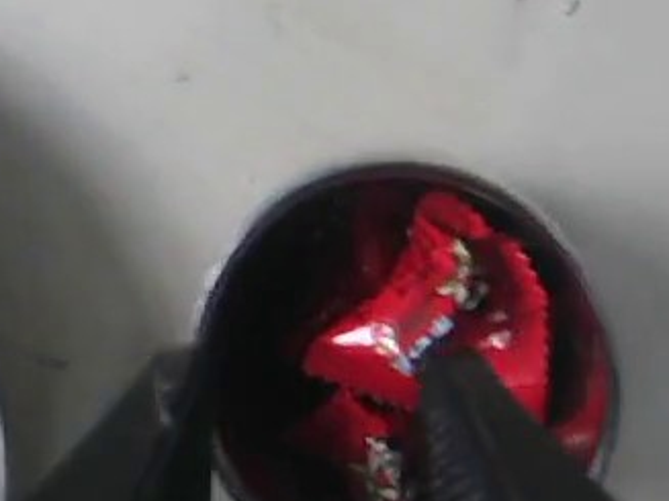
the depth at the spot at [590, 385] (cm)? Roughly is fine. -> 16 cm.
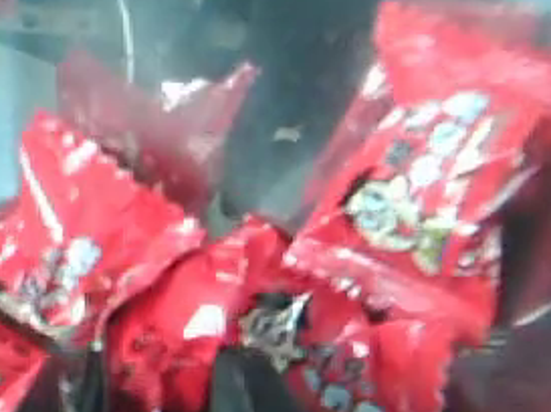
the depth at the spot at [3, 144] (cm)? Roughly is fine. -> 15 cm.
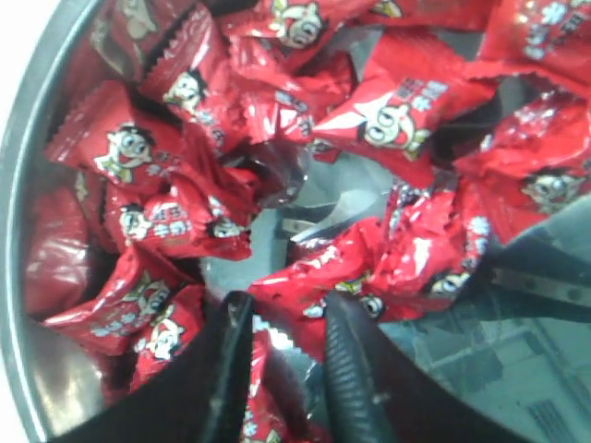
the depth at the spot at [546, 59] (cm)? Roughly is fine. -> 9 cm.
